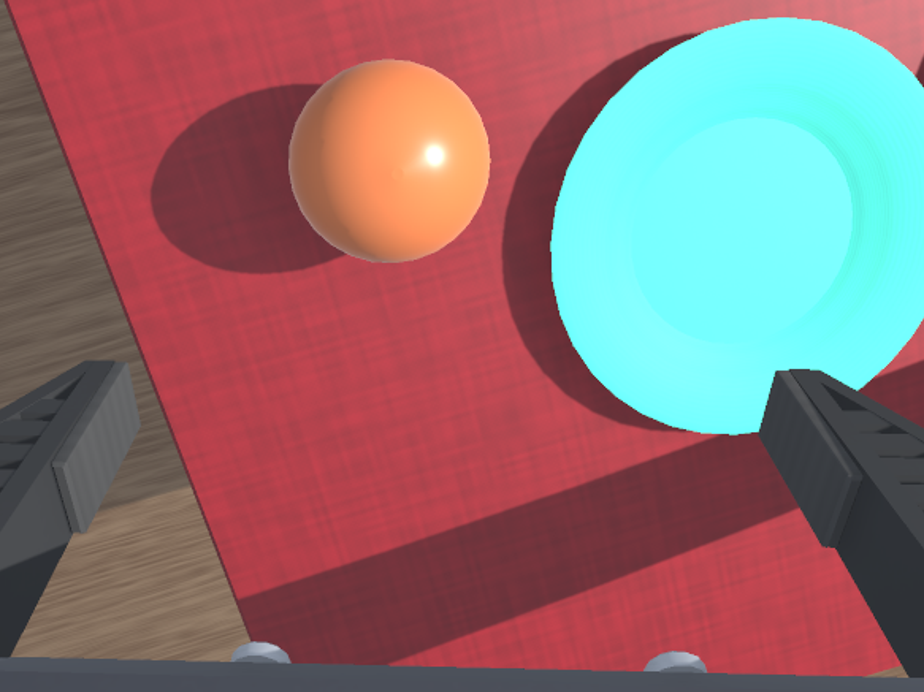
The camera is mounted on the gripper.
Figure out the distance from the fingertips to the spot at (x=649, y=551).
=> roughly 26.2 centimetres
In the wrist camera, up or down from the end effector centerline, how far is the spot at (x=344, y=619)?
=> down by 21.5 centimetres
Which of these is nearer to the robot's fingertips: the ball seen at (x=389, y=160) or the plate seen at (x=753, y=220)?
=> the ball
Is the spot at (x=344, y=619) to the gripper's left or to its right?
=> left
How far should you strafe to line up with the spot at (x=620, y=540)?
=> right by 8.4 centimetres
